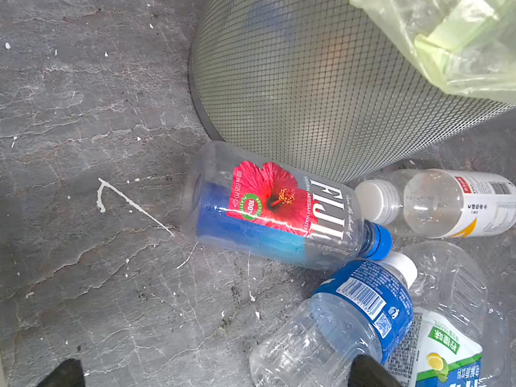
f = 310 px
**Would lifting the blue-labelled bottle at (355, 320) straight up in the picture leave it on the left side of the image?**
no

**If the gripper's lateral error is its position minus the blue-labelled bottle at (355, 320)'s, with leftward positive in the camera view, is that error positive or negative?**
positive

